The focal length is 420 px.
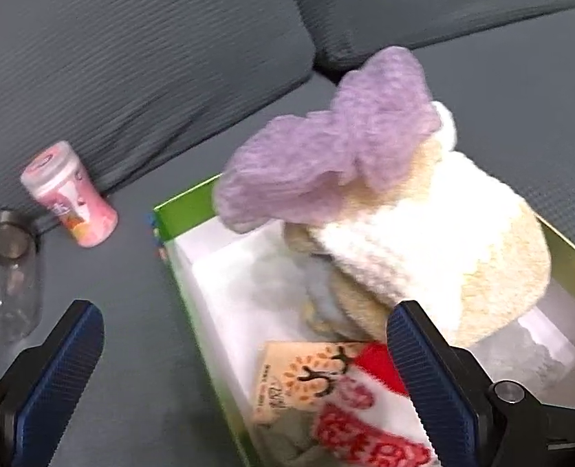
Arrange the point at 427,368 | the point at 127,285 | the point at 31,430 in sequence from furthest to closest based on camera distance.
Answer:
the point at 127,285 > the point at 427,368 > the point at 31,430

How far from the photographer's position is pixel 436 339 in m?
0.097

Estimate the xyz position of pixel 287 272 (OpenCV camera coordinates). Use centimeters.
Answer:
(0.0, 3.0, 32.5)

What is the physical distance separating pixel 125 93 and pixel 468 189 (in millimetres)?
378

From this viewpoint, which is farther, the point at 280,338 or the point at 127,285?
the point at 127,285

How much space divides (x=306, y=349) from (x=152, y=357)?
5.32 inches

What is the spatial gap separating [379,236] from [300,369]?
106 mm

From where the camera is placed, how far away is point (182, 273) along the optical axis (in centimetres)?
28.7

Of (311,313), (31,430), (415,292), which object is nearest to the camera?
(31,430)

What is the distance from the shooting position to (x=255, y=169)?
16.9 cm

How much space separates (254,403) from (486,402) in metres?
0.181

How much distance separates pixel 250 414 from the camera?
226mm

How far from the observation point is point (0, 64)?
368 mm

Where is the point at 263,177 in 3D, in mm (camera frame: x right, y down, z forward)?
(-10, -22, 168)

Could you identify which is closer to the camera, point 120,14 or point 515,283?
point 515,283

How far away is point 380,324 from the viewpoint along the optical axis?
18.9cm

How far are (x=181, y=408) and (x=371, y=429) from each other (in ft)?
0.506

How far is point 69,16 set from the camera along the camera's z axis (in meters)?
0.370

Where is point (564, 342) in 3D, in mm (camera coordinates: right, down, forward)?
(177, 74, 223)

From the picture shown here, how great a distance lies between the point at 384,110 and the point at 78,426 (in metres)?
0.311

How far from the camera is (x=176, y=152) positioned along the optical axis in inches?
19.44

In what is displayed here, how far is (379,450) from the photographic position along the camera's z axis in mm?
171

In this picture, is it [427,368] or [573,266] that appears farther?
[573,266]
